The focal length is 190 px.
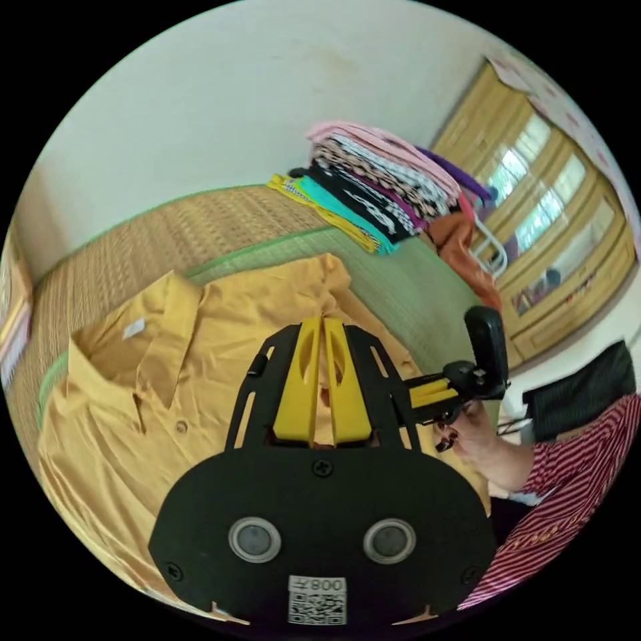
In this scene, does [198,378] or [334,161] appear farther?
[334,161]

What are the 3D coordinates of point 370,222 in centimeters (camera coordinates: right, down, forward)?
(11.9, -27.3, 43.8)

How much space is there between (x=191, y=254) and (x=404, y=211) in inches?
18.77

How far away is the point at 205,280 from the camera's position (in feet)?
0.930

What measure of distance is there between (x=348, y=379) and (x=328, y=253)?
1.196 ft

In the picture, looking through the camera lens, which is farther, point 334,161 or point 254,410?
point 334,161

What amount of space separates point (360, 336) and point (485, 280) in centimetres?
88.8

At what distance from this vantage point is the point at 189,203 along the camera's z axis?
350mm

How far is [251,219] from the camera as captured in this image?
0.396 metres

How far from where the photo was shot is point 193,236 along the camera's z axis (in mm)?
315

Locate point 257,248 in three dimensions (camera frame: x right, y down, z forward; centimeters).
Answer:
(-14.0, -16.5, 35.8)

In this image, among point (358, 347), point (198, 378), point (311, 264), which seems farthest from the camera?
point (311, 264)

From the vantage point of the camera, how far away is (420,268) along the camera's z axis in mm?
543

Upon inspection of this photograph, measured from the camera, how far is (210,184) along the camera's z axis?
1.151 feet

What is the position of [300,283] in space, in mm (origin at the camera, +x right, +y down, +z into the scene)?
(-43, -78, 326)

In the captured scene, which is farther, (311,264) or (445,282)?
(445,282)

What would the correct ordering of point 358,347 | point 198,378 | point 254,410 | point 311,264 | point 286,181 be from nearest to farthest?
point 254,410 → point 358,347 → point 198,378 → point 311,264 → point 286,181

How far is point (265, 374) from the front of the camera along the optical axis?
0.082 metres

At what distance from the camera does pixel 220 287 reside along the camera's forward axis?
274mm

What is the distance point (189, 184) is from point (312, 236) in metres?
0.351

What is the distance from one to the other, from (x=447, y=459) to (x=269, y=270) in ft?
1.620

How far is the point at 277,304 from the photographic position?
0.294 meters

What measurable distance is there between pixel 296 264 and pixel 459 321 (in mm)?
492
